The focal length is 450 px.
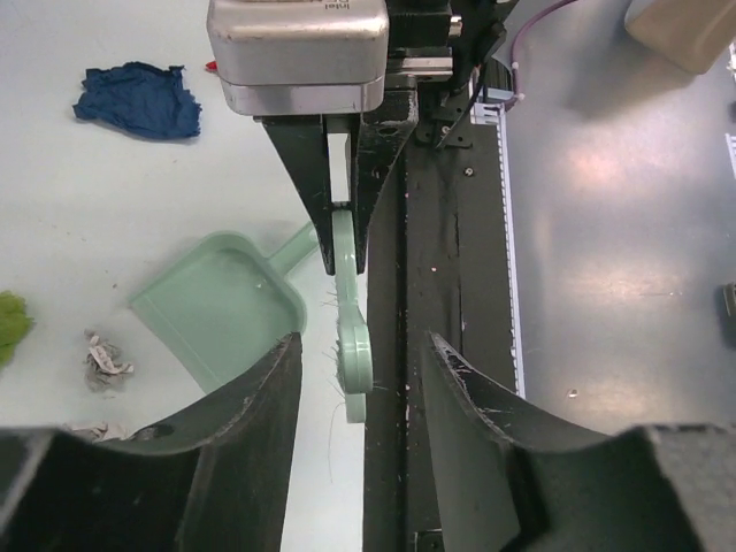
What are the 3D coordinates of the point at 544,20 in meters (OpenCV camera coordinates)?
(0.240, -0.361, 0.619)

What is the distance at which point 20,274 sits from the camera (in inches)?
16.51

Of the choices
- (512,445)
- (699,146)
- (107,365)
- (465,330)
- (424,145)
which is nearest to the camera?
(512,445)

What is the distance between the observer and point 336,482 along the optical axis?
0.422m

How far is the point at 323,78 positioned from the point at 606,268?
510mm

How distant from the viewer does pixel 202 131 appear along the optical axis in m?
0.489

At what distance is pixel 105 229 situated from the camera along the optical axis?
0.444 meters

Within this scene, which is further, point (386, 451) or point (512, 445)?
point (386, 451)

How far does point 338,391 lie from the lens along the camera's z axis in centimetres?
44.4

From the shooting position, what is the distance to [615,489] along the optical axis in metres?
0.039

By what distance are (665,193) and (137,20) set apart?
67.8 centimetres

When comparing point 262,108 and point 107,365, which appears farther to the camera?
point 107,365

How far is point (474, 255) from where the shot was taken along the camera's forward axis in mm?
501

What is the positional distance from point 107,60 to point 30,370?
0.337 meters

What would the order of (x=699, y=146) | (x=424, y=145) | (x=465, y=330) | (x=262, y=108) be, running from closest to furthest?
(x=262, y=108)
(x=465, y=330)
(x=424, y=145)
(x=699, y=146)

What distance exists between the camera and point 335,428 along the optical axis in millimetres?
434

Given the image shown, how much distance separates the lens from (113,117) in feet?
1.543

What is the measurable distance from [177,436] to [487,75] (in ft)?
1.952

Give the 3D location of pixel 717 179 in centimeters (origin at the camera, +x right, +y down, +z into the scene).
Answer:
(46.4, -13.4, 59.8)

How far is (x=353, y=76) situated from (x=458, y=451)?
3.61 inches

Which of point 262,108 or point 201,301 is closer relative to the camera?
point 262,108

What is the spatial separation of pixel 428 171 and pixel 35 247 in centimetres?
41.2

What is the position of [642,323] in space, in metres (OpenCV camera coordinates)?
(0.315, 0.051, 0.520)
